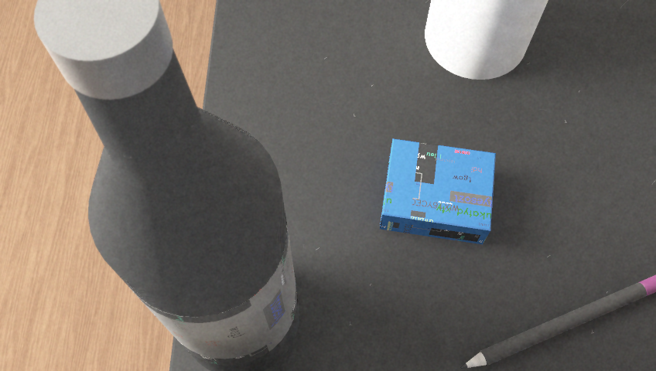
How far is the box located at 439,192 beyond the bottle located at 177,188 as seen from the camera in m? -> roughly 0.225 meters
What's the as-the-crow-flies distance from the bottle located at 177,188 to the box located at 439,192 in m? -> roughly 0.255 meters
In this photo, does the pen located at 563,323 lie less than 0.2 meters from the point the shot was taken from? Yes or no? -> no
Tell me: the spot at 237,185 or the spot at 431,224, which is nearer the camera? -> the spot at 237,185
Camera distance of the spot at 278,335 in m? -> roughly 0.379 meters
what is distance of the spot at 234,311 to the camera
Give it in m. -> roughly 0.295 meters
